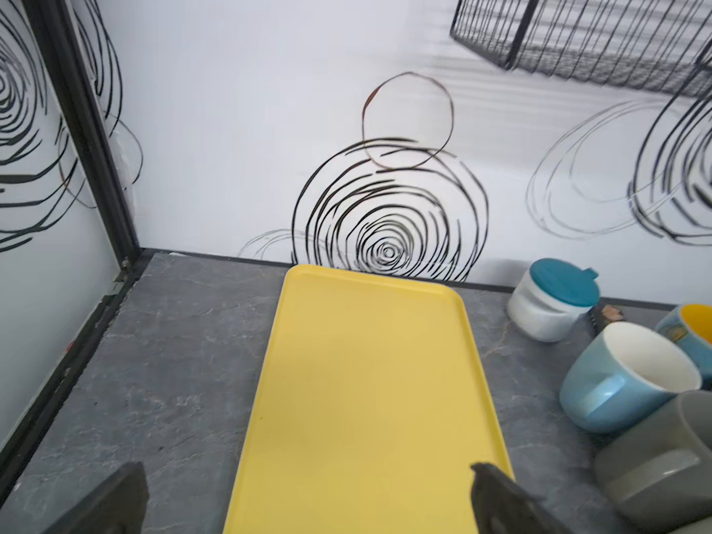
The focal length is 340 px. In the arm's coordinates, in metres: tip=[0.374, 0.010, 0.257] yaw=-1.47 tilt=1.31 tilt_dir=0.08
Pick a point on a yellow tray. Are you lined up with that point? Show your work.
Yellow tray: at (374, 425)
Spot straight below the gripper: below the picture
Error right in the picture: about 0.096 m
Error up in the picture: about 0.144 m
Picture right, in the arm's axes = (cos(yaw), sin(yaw)) = (cos(-1.47), sin(-1.47)) = (0.101, -0.995)
Picture up, in the arm's axes = (-sin(yaw), cos(yaw)) = (0.995, 0.101)
Move = error right * picture right + error up * picture up = 0.096 * (0.101, -0.995) + 0.144 * (0.995, 0.101) = (0.153, -0.081) m
New position = tip + move = (0.374, 0.010) + (0.153, -0.081) = (0.527, -0.071) m
Length of the move = sqrt(0.153^2 + (-0.081)^2) = 0.173 m
Lined up (within 0.02 m)? 0.173 >= 0.02, so no
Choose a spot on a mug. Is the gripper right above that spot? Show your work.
Mug: at (632, 371)
Spot straight below the gripper: below the picture
Error right in the picture: about 0.354 m
Error up in the picture: about 0.168 m
Picture right, in the arm's axes = (cos(yaw), sin(yaw)) = (cos(-1.47), sin(-1.47)) = (0.101, -0.995)
Picture up, in the arm's axes = (-sin(yaw), cos(yaw)) = (0.995, 0.101)
Move = error right * picture right + error up * picture up = 0.354 * (0.101, -0.995) + 0.168 * (0.995, 0.101) = (0.203, -0.335) m
New position = tip + move = (0.374, 0.010) + (0.203, -0.335) = (0.577, -0.325) m
Length of the move = sqrt(0.203^2 + (-0.335)^2) = 0.392 m
Lined up (within 0.02 m)? 0.392 >= 0.02, so no
